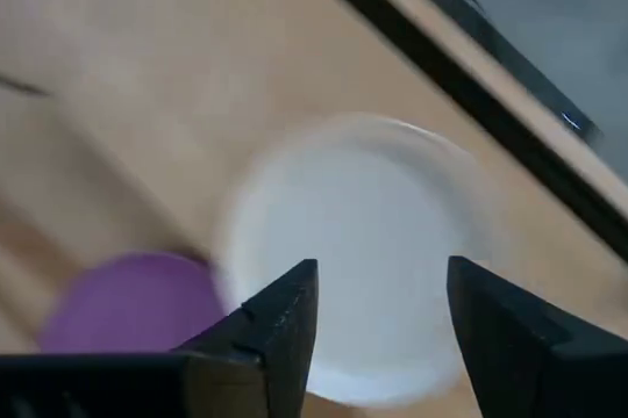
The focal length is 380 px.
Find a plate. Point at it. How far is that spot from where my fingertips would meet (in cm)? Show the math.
Where the fingertips would meet: at (384, 273), depth ~ 10.9 cm
Plate: at (358, 232), depth ~ 26.1 cm
Forward = object depth - fingertip depth = 26.1 - 10.9 = 15.2 cm
Right of the fingertips ~ -0.3 cm
Down from the fingertips ~ -0.3 cm
Distance = sqrt(forward**2 + right**2 + down**2) = sqrt(15.2**2 + (-0.3)**2 + (-0.3)**2) = 15.2 cm
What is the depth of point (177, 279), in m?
0.305
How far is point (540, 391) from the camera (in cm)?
6.2
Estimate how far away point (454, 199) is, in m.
0.253
